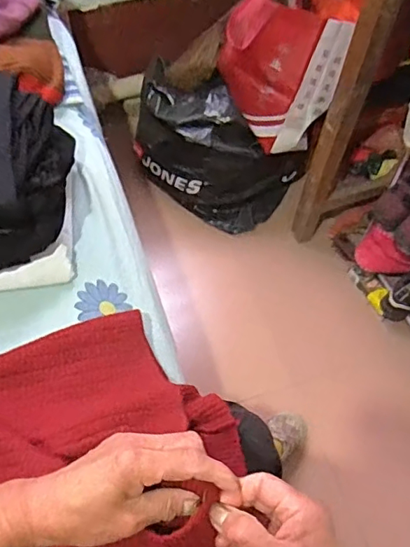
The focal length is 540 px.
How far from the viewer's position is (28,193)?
0.648 m

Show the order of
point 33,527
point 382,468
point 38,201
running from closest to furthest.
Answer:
point 33,527, point 38,201, point 382,468

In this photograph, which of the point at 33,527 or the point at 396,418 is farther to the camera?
the point at 396,418

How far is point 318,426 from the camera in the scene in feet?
3.664

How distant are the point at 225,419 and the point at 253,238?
0.890 m

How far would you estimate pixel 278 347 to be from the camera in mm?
1211

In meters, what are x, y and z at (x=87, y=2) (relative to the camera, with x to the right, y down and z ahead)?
(-0.285, -0.641, 1.397)

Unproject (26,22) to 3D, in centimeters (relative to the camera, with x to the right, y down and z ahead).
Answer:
(-28.5, -39.2, 91.5)

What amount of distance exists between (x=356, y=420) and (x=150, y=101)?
2.829ft

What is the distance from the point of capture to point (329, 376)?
1164 millimetres

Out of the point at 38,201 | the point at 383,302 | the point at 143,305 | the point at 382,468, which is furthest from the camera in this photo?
the point at 383,302

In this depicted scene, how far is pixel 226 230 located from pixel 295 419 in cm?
53.0

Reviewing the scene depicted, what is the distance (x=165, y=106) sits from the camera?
1.345m

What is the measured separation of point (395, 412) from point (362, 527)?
250 millimetres

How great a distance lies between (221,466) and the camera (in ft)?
1.178

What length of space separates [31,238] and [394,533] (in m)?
0.895

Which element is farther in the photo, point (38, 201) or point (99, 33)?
point (99, 33)

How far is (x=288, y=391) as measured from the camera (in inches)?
45.33

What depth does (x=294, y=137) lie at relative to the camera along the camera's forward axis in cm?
121.8

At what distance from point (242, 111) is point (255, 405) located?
2.068ft

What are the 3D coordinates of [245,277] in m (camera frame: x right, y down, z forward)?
(0.100, 0.014, 1.348)

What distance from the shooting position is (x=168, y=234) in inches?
55.53

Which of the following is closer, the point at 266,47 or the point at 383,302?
the point at 266,47
